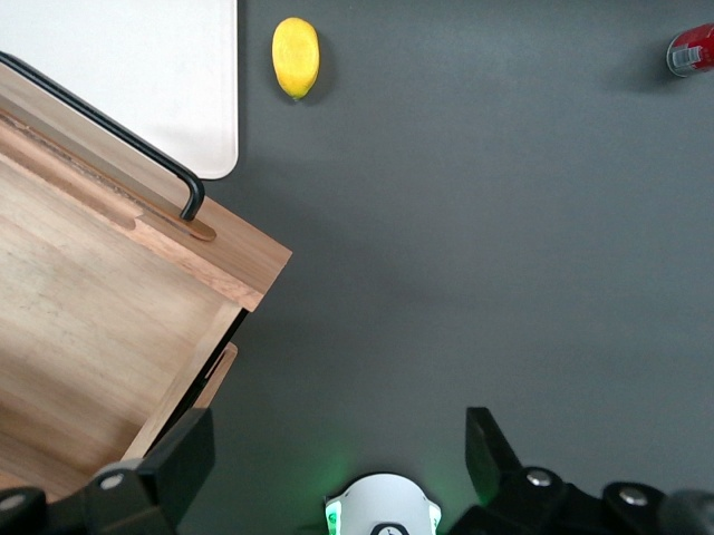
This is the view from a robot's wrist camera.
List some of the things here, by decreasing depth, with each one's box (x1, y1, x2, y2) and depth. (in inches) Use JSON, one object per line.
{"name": "white tray", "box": [0, 0, 239, 179], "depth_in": 20.6}
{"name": "yellow lemon", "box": [272, 17, 320, 100], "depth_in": 19.4}
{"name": "wooden drawer", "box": [0, 55, 290, 497], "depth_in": 15.1}

